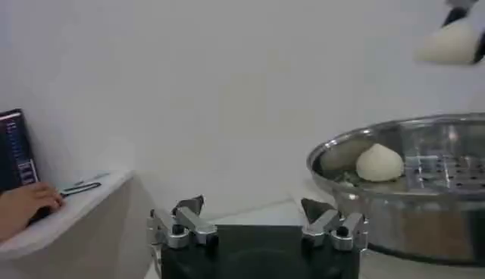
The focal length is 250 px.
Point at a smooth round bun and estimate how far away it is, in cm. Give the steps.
Pixel: (380, 162)
Edges: (379, 143), (379, 181)
Apparent span = 181 - 143 = 38 px
Real span ≈ 6.5 cm
Depth = focal length · real span / apparent span = 250 · 6.5 / 38 = 42.8 cm
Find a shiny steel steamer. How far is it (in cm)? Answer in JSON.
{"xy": [378, 216], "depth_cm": 25.0}
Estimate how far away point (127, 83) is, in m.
0.708
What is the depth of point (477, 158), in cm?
39.6
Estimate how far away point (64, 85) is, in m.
0.721
